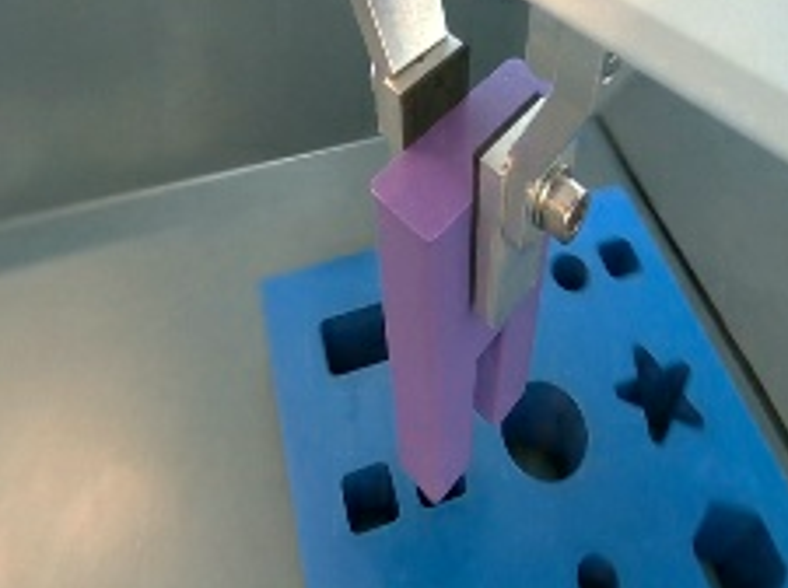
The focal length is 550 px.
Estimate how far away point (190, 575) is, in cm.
27.9
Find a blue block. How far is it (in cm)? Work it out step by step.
Position in the image: (632, 579)
Endpoints: (306, 580), (773, 458)
Span in the image = sqrt((773 - 306)^2 + (580 - 458)^2) = 483 px
True span: about 23.1 cm
Depth = focal length * true span / span in the image = 550 * 23.1 / 483 = 26.3 cm
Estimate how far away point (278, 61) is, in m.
0.382
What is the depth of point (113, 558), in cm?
28.1
